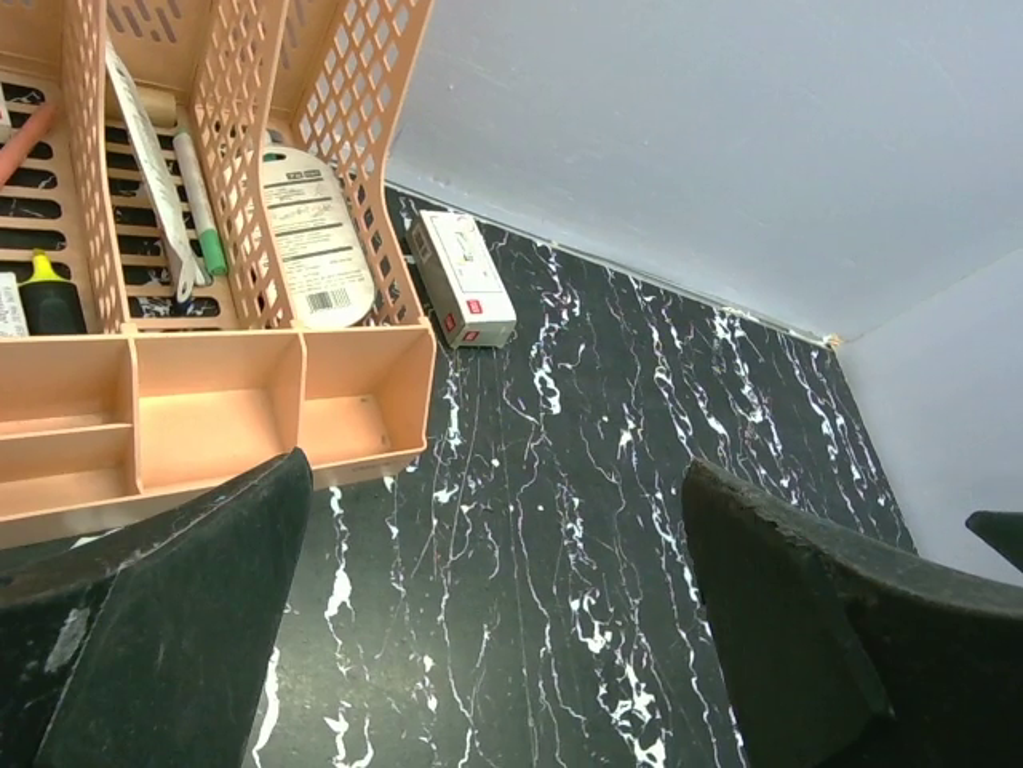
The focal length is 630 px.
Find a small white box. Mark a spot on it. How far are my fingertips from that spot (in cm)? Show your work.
Where the fingertips would meet: at (492, 468), depth ≈ 14.9 cm
Small white box: at (464, 284), depth ≈ 49.9 cm
Forward = object depth - fingertip depth = 49.9 - 14.9 = 35.0 cm
Right of the fingertips ≈ -2.7 cm
Down from the fingertips ≈ -10.1 cm
Total distance = sqrt(forward^2 + right^2 + down^2) = sqrt(35.0^2 + (-2.7)^2 + (-10.1)^2) = 36.5 cm
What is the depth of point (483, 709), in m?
0.380
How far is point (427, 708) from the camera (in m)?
0.362
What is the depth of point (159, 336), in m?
0.287
